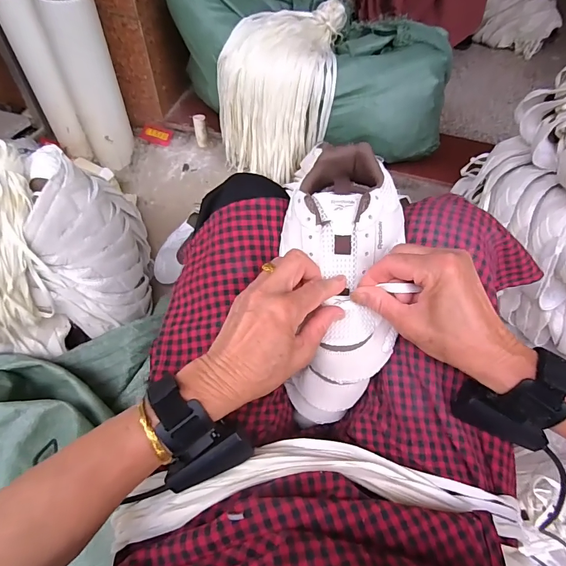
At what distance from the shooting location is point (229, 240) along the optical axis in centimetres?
36.7

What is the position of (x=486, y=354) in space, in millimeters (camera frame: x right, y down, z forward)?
(151, 53, 273)

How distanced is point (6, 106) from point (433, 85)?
46.88 inches

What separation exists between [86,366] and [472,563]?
66.9 centimetres

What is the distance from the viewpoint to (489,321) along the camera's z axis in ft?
0.913

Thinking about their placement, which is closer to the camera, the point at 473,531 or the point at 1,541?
the point at 1,541

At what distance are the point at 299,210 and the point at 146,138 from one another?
2.821 ft

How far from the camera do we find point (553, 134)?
662mm

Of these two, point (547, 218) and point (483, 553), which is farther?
point (547, 218)

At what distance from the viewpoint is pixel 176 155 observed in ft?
3.397

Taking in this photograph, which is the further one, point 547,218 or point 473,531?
point 547,218

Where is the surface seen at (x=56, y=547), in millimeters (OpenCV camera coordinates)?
(-143, 168, 230)

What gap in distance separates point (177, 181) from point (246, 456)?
85.2cm

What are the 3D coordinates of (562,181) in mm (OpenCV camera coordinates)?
(463, -167, 620)

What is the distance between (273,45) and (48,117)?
63.5 centimetres

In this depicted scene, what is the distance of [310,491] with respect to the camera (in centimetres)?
28.4

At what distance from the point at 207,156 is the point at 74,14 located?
0.386 m

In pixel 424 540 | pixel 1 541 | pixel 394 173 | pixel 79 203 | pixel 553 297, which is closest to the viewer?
pixel 1 541

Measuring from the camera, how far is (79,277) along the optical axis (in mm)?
654

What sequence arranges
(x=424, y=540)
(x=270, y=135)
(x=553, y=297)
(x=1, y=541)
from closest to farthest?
(x=1, y=541) < (x=424, y=540) < (x=553, y=297) < (x=270, y=135)

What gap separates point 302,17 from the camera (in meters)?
0.844

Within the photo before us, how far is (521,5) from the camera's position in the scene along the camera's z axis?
1289 millimetres

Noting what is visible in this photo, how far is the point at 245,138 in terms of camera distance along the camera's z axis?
34.98 inches
